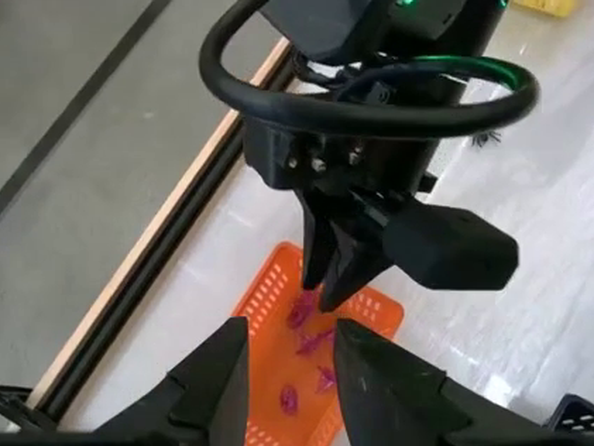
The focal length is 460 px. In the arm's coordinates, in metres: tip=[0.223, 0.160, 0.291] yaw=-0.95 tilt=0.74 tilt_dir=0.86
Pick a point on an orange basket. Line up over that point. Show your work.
Orange basket: pixel (289, 439)
Going straight down, the gripper lands at: (342, 407)
Gap right in the image ≈ -0.045 m
Gap up in the image ≈ -0.025 m
Image right, in the arm's axes = (cos(yaw), sin(yaw)) = (cos(-0.95), sin(-0.95)) = (0.582, -0.813)
Image up, in the arm's axes = (-sin(yaw), cos(yaw)) = (0.813, 0.582)
Move = gap right × image right + gap up × image up = -0.045 × (0.582, -0.813) + (-0.025) × (0.813, 0.582) = (-0.047, 0.022) m
Goal = tip + move = (0.223, 0.160) + (-0.047, 0.022) = (0.176, 0.182) m
Length of the move = √((-0.047)² + 0.022²) = 0.052 m
Already lined up (within 0.02 m)? 0.052 ≥ 0.02, so no
